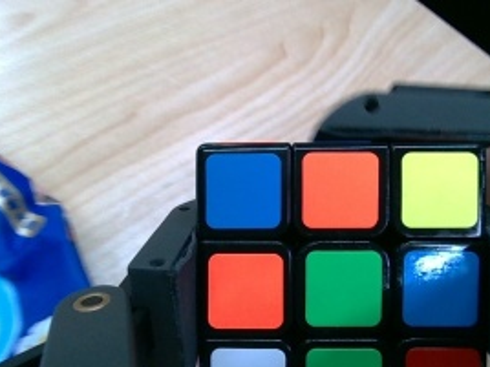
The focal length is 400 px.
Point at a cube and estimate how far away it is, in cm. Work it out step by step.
Position in the image: (342, 285)
Edges: (198, 288), (483, 288)
Span in pixels = 483 - 198 = 285 px
Real span ≈ 5.8 cm
Depth = focal length × real span / span in pixels = 400 × 5.8 / 285 = 8.1 cm
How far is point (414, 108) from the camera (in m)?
0.11
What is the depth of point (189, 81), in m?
0.25
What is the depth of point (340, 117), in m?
0.12
